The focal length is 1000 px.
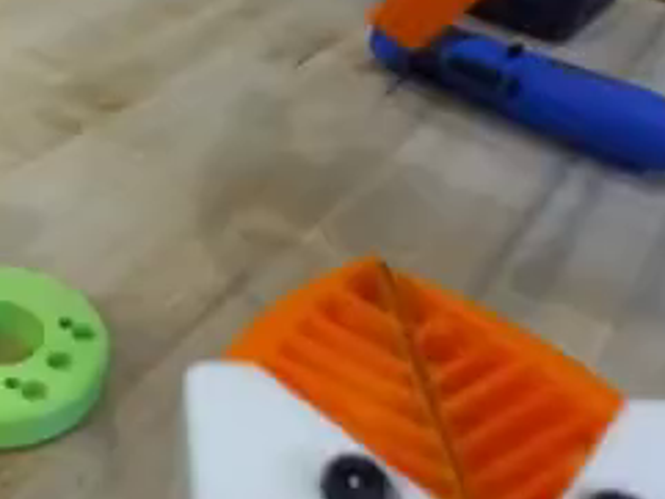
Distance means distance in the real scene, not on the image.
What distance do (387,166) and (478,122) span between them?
0.099 m

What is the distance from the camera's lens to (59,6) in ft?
2.177

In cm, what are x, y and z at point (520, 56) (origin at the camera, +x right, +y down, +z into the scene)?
(11.3, -12.0, 65.8)

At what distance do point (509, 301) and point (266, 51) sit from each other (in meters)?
0.265

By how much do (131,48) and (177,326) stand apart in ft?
0.888

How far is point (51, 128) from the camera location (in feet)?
1.758

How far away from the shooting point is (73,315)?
0.388 metres

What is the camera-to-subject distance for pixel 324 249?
505 mm

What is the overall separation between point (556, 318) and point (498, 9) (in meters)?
0.367

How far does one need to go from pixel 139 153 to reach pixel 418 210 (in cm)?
15.2

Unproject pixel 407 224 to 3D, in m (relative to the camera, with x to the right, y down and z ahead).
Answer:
(0.037, -0.013, 0.543)

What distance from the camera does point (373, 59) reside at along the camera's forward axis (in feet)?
2.314

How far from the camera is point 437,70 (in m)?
0.671

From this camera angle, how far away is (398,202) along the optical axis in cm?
55.9

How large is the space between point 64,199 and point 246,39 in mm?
245

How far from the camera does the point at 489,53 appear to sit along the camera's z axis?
65.9cm

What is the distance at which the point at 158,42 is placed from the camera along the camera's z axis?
2.143 ft

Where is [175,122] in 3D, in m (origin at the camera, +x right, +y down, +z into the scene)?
(-0.090, -0.073, 0.573)
